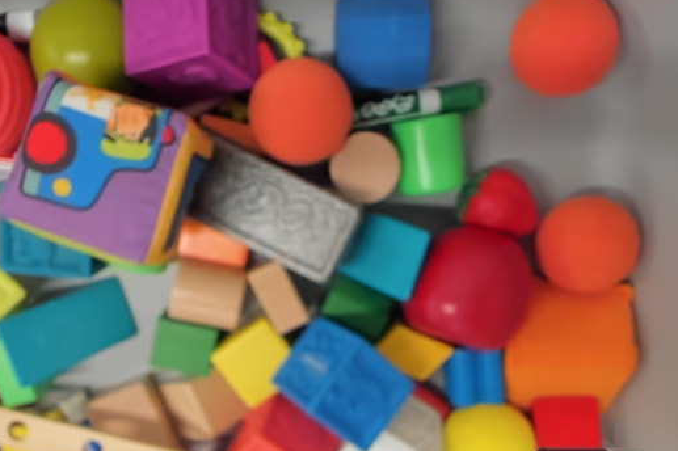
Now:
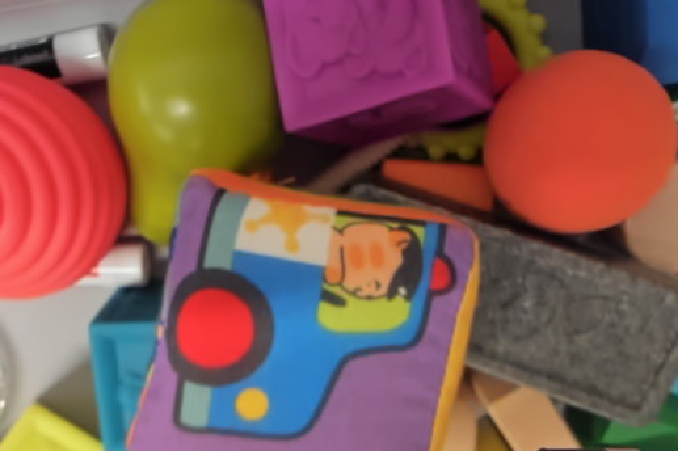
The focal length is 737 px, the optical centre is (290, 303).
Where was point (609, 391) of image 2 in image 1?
[305, 260]
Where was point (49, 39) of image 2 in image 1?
[4, 13]
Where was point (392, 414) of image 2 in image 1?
[137, 206]
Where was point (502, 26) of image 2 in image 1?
[275, 43]
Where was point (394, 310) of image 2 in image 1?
[141, 149]
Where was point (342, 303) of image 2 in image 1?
[114, 141]
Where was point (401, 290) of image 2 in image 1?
[146, 139]
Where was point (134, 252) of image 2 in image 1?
hidden
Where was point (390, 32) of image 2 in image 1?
[180, 24]
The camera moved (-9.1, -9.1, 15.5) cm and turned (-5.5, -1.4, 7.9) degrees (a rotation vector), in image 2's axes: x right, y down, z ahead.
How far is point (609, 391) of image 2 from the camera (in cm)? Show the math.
Match in image 1: (305, 260)
Lens distortion: small
Corrected for the turn = (305, 260) rotated by (5.5, 1.4, -7.9) degrees = (312, 186)
Shift in x = 312 − 609 = -297 px
Pixels from centre = 312 − 290 = 22 px
Depth = (focal length × move right − pixels from centre × move ahead) / shift = (737 × (-9.1) − 22 × 15.5) / (-297) = (-6706.7 − 341) / (-297) = -7047.7 / (-297) = 23.7 cm
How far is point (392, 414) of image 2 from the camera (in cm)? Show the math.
Match in image 1: (137, 206)
Lens distortion: small
Corrected for the turn = (137, 206) rotated by (5.5, 1.4, -7.9) degrees = (136, 155)
Shift in y = 155 − 414 = -259 px
Pixels from centre = 155 − 303 = -148 px
Depth = (focal length × move down − pixels from centre × move ahead) / shift = (737 × (-9.1) − (-148) × 15.5) / (-259) = (-6706.7 − (-2294)) / (-259) = -4412.7 / (-259) = 17.0 cm
